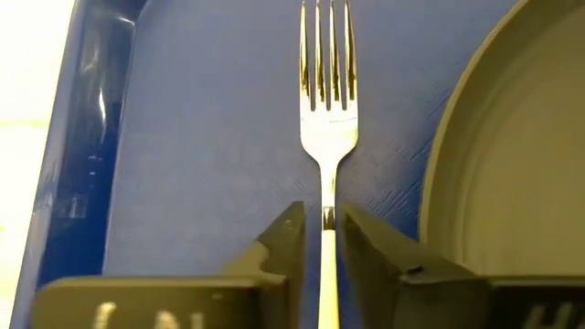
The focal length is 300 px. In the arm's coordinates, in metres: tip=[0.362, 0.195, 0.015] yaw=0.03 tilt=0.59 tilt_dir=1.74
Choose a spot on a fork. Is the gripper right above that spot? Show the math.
Fork: pixel (329, 132)
Where the gripper would land: (322, 220)
Error right in the picture ≈ 0.003 m
Error up in the picture ≈ 0.037 m
Picture right, in the arm's axes = (cos(yaw), sin(yaw)) = (cos(0.03), sin(0.03)) = (1.000, 0.030)
Picture up, in the arm's axes = (-sin(yaw), cos(yaw)) = (-0.030, 1.000)
Move = error right · picture right + error up · picture up = 0.003 · (1.000, 0.030) + 0.037 · (-0.030, 1.000) = (0.002, 0.037) m
New position = tip + move = (0.362, 0.195) + (0.002, 0.037) = (0.364, 0.232) m
Distance to move = √(0.002² + 0.037²) = 0.037 m
Lined up (within 0.02 m)? 0.037 ≥ 0.02, so no
